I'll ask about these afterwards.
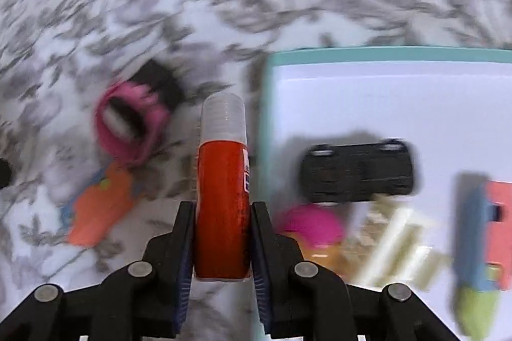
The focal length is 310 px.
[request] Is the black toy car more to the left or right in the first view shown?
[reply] Right
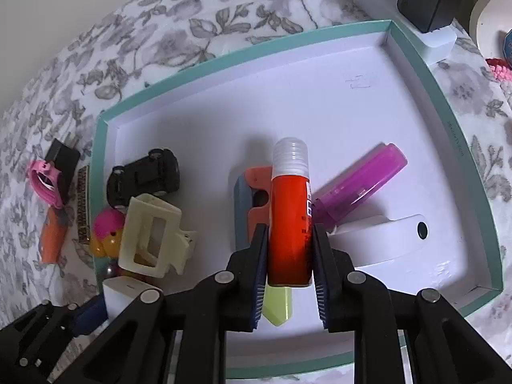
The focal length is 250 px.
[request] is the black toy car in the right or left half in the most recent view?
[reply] Left
